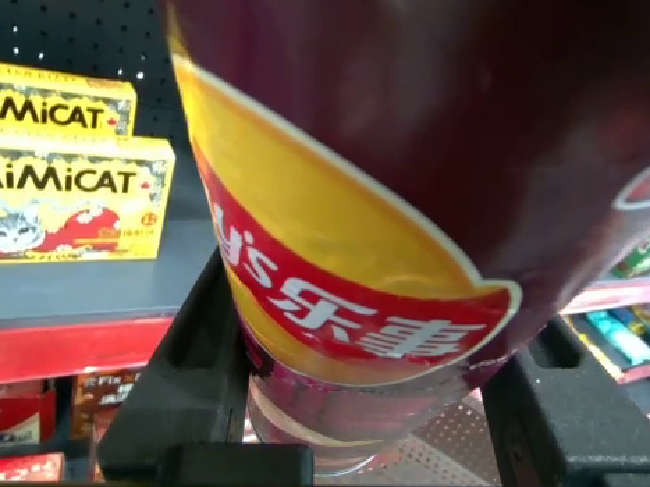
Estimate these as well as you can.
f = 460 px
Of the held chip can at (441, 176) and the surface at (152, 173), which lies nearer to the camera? held chip can at (441, 176)
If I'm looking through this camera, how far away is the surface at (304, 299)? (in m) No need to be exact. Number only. 0.06
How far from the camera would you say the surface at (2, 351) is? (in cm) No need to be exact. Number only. 31
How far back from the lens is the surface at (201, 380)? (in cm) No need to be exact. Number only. 8
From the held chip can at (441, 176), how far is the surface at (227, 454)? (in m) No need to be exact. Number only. 0.05
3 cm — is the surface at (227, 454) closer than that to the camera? no
